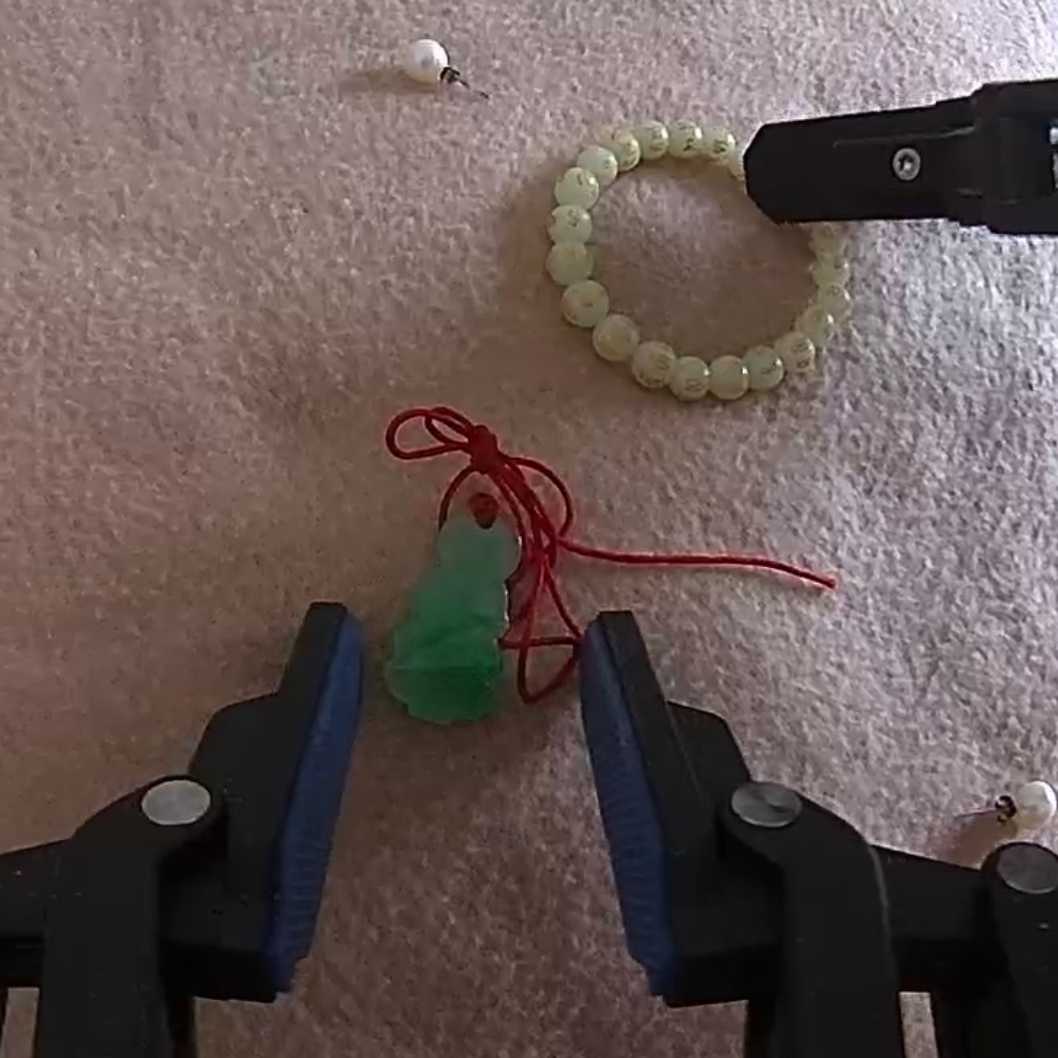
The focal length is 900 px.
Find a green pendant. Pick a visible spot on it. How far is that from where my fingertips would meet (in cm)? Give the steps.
Where the fingertips would meet: at (460, 640), depth ≈ 13.1 cm
Green pendant: at (454, 640), depth ≈ 12.0 cm
Ahead = object depth − fingertip depth = 12.0 − 13.1 = -1.1 cm
Right of the fingertips ≈ -0.1 cm
Down from the fingertips ≈ -0.3 cm
Straight-line distance = √(ahead² + right² + down²) = √((-1.1)² + (-0.1)² + (-0.3)²) = 1.1 cm
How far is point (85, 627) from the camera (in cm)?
12.0
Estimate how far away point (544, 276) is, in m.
0.155
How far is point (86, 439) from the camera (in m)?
0.131
